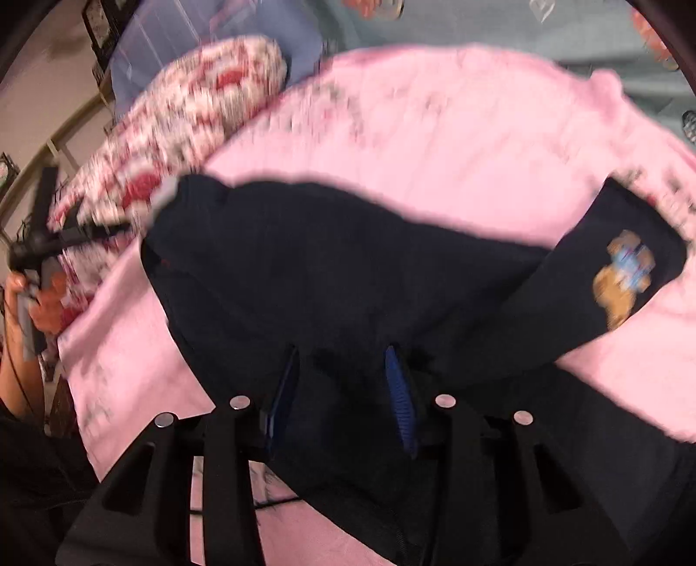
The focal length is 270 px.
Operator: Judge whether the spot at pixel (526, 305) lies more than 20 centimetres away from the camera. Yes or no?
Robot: No.
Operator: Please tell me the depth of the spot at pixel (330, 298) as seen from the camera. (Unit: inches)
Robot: 7 inches.
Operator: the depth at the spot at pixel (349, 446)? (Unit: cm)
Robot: 13 centimetres.
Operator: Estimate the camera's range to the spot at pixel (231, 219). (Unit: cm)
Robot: 23 centimetres.
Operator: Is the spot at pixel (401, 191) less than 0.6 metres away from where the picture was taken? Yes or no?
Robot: Yes.
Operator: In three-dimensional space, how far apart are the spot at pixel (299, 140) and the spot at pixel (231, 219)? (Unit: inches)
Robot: 7 inches.
